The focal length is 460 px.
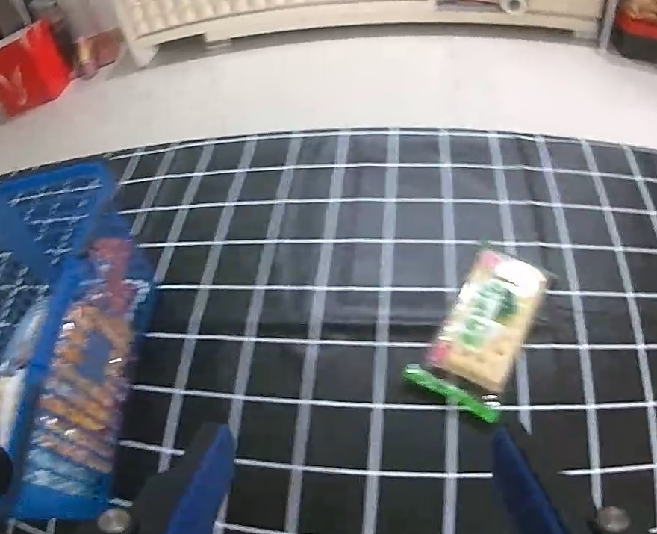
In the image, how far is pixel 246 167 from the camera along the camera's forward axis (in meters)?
0.452

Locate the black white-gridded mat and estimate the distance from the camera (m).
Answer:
(622, 265), 0.325 m

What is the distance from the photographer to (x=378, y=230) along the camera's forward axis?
380 millimetres

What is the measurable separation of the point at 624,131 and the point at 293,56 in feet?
3.406

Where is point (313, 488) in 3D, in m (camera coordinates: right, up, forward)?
(-0.011, -0.141, 0.269)

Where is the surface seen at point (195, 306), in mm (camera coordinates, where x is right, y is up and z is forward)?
(-109, -31, 365)

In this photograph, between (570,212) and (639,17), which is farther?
(639,17)

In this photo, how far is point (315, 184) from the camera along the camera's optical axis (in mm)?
422

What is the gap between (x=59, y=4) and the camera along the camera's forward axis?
5.030 ft

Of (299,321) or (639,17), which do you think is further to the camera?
(639,17)

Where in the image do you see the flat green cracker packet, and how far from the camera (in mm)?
[485,330], 298 mm

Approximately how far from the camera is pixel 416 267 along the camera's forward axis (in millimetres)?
353

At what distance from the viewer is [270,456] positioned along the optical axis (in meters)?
0.285

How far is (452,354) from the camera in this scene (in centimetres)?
29.2

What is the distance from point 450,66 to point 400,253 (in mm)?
1108

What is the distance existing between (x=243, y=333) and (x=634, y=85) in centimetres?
144.3

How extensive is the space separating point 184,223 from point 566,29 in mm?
1501

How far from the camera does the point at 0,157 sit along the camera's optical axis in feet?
4.876

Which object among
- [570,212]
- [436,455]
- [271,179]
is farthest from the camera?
[271,179]
